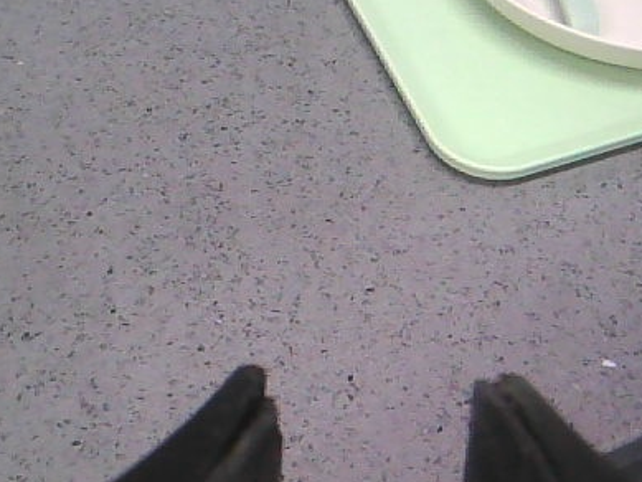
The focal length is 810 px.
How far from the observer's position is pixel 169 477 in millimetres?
86

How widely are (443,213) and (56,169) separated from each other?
176 millimetres

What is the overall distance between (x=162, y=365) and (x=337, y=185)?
4.45 inches

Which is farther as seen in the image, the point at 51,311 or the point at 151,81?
the point at 151,81

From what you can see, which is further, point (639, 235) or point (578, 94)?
point (578, 94)

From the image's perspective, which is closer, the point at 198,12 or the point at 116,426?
the point at 116,426

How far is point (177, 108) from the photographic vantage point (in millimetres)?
403

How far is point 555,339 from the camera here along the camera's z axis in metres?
0.324

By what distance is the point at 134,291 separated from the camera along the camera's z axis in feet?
1.121

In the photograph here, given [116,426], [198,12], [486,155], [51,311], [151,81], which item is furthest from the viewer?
[198,12]

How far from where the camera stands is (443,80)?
40.7cm

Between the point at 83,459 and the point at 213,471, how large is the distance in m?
0.231

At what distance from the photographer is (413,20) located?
0.434m

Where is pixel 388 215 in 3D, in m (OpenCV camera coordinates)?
(0.030, -0.012, 0.362)

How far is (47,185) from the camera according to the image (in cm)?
37.5

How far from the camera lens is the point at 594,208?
36.2cm

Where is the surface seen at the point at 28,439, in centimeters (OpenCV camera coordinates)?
(-10.5, 7.2, 30.5)

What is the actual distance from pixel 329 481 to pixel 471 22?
26.0 centimetres

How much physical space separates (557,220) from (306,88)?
0.142 meters

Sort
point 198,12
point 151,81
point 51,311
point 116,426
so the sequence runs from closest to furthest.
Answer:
1. point 116,426
2. point 51,311
3. point 151,81
4. point 198,12

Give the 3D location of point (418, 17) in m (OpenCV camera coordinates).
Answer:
(0.053, -0.121, 0.436)

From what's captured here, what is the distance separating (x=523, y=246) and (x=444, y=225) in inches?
1.43

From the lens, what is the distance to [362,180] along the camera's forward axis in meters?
0.374
